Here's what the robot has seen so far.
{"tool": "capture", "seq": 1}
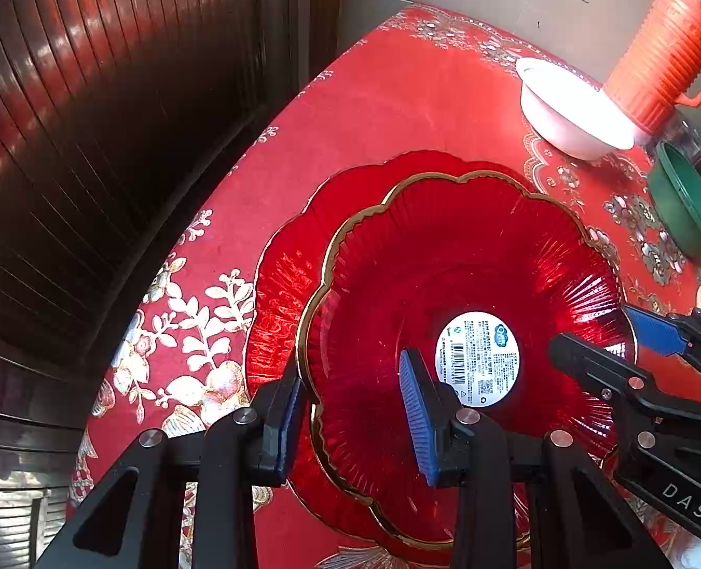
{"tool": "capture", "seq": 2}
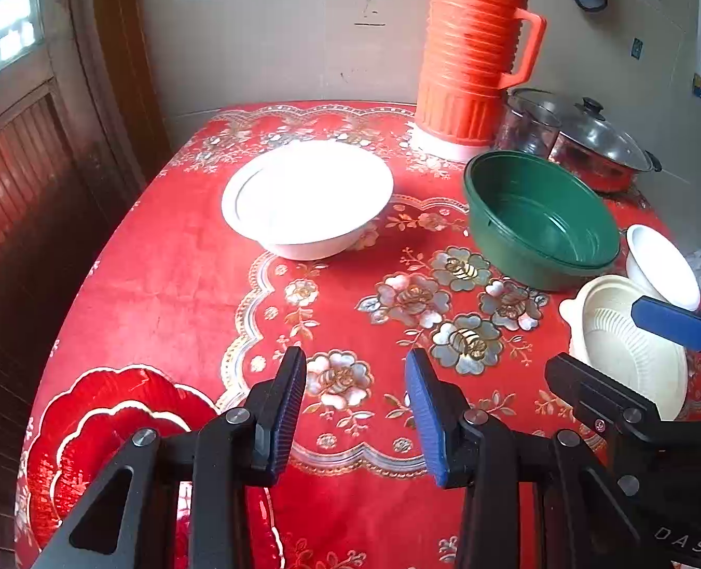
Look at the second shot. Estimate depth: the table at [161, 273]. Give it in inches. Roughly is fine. From the lens, the table at [161, 273] is about 11 in away.
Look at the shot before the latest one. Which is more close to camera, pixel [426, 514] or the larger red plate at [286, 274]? Between pixel [426, 514] and the larger red plate at [286, 274], the one closer to the camera is pixel [426, 514].
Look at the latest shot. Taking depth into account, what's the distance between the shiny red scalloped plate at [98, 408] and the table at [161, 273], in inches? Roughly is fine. In the real scene, the shiny red scalloped plate at [98, 408] and the table at [161, 273] are separated by 6 in, point to point.
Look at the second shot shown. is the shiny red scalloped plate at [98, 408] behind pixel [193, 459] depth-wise yes
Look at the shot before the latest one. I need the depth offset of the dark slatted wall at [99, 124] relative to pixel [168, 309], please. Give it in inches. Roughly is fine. The front-to-back separation from pixel [168, 309] back to the dark slatted wall at [99, 124] is 3 in.
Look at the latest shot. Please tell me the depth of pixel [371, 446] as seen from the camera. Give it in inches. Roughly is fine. The range from the camera to pixel [371, 446] is 7 in.
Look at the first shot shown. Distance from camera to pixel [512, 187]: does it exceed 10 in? no
